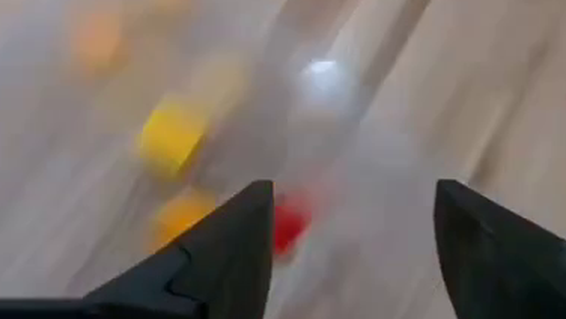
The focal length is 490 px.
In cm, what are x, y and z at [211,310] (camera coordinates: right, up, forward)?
(-0.9, -1.9, 6.4)

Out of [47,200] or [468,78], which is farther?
[468,78]

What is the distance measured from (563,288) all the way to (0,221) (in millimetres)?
300

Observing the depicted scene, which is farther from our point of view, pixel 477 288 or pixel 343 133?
pixel 343 133

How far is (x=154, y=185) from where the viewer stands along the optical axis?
0.304m

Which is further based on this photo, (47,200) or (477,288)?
(47,200)

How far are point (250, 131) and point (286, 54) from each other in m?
0.058

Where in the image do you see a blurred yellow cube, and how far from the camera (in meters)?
(172, 134), 0.291 meters

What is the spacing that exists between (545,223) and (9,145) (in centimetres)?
35.6

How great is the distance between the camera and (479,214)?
8.5 centimetres

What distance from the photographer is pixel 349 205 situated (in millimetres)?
322

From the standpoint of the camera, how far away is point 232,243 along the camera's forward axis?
76 millimetres

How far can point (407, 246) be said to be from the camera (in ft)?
1.069

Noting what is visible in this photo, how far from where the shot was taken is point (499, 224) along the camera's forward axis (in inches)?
3.17

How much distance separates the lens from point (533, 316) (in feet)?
0.221

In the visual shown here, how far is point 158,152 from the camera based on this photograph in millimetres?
294

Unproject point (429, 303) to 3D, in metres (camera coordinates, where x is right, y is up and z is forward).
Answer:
(0.097, -0.095, 0.324)

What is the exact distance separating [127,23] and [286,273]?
0.187 meters
